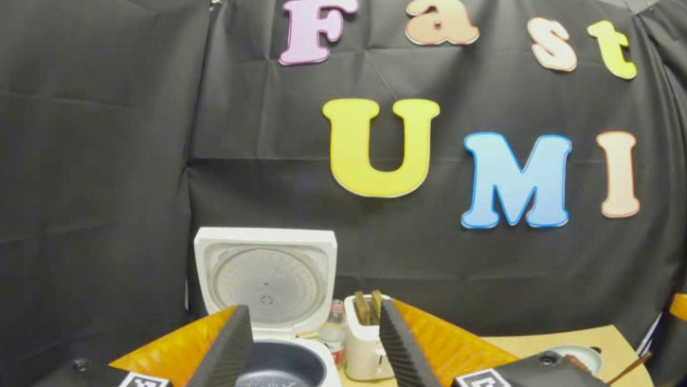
What is the depth value of the spot at pixel 335,136, in cm? Digits only. Answer: 95.0
Let me check the distance from the spot at pixel 327,64 to the spot at pixel 158,114. Give it in cm. Digits only. Answer: 64.2
I need to know: is the spot at pixel 327,64 nearer the camera than the spot at pixel 325,377 is? (yes/no) Answer: No.
Please compute the straight-line distance between the spot at pixel 454,69 and the spot at pixel 510,215. Give it in cm. Digits only. Answer: 55.8
Report the point-to-point distance between the spot at pixel 335,136 and the spot at pixel 325,377. Give it in cm. Digits only. Answer: 76.9
